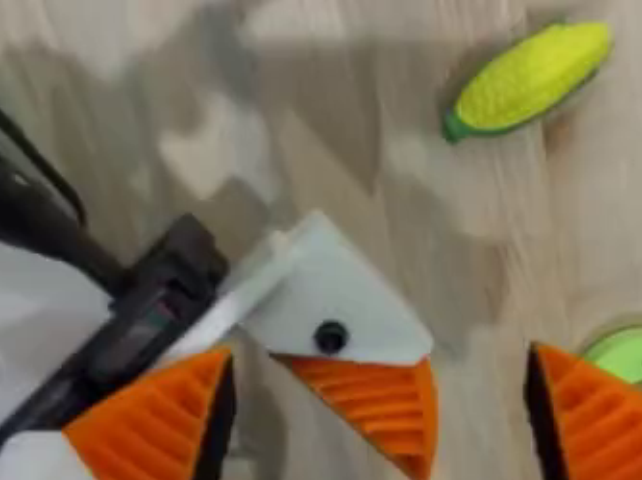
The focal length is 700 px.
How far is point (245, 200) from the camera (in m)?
0.374
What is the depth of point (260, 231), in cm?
38.0
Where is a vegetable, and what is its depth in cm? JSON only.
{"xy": [527, 77], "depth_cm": 33.4}
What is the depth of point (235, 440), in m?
0.421
